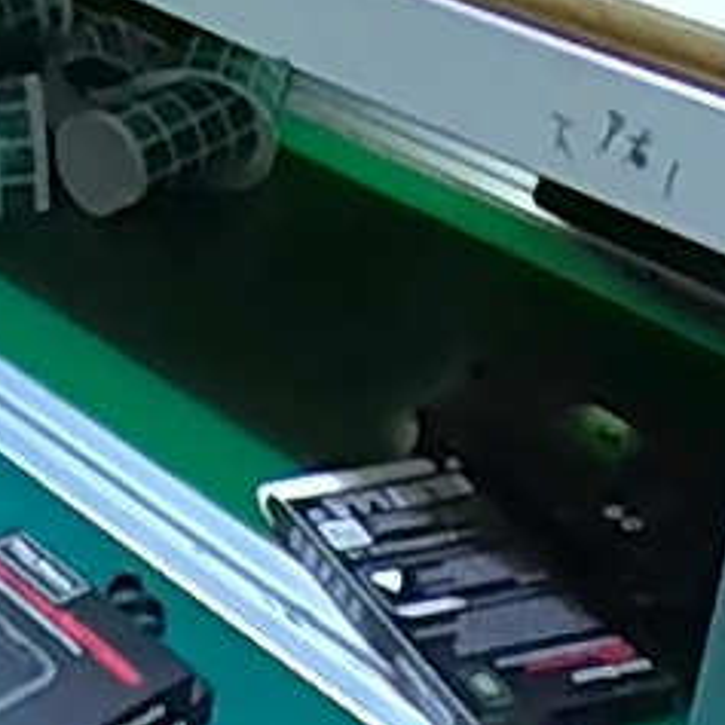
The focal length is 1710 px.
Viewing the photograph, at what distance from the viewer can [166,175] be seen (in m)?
0.821

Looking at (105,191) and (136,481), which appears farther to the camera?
(105,191)

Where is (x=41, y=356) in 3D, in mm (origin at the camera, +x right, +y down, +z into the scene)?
(-153, -3, 816)

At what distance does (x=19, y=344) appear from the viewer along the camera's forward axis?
0.814 meters

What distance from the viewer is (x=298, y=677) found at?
0.554 meters

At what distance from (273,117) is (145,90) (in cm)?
7.5

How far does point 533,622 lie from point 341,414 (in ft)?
0.813

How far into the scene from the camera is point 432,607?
1.847 ft

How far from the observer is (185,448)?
816 millimetres

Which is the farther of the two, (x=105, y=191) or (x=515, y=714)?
(x=105, y=191)

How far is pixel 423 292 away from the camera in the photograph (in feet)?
2.561

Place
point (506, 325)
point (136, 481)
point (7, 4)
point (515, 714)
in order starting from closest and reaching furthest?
point (515, 714), point (136, 481), point (506, 325), point (7, 4)

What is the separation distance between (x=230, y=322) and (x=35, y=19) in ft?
0.859

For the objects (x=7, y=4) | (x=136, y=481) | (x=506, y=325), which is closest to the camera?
(x=136, y=481)

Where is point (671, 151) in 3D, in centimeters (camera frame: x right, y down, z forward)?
(8.0, -5.5, 44.0)

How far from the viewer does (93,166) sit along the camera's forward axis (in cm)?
80.7

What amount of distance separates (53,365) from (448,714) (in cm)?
35.6

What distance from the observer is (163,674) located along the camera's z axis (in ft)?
1.452

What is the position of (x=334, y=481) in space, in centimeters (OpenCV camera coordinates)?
(-1.0, 4.3, 62.8)

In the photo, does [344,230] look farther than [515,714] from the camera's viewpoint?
Yes

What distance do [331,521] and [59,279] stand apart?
27.2cm

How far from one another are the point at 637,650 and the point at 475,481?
10.2 centimetres

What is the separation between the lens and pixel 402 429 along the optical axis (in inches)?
30.75
